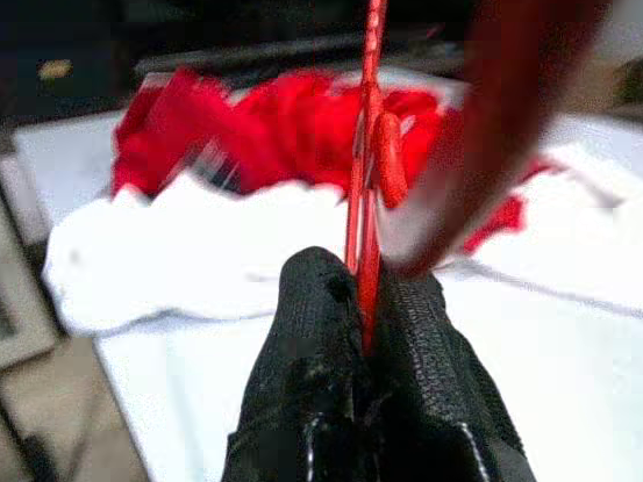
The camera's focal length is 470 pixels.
Tell me how far into the scene pixel 49,210 sits, measured from the camera. Reply in plain English. Pixel 49,210 sits about 42.3 centimeters away.
For my depth test, please say which of pixel 87,45 and pixel 636,243 is the farther object. Reply in plain English. The more distant is pixel 87,45.
closer one? pixel 173,191 / pixel 8,300
Reply in plain English. Pixel 173,191 is closer to the camera.
Distance of pixel 200,93 from the lens? Reply in plain English. 39.8 centimeters.
From where this photo was taken, how far away is pixel 178,148? Reply in plain English. 39.9 centimeters, roughly.
From pixel 178,148, how far is pixel 173,191? Reply in plain English. 5.1 centimeters or so.
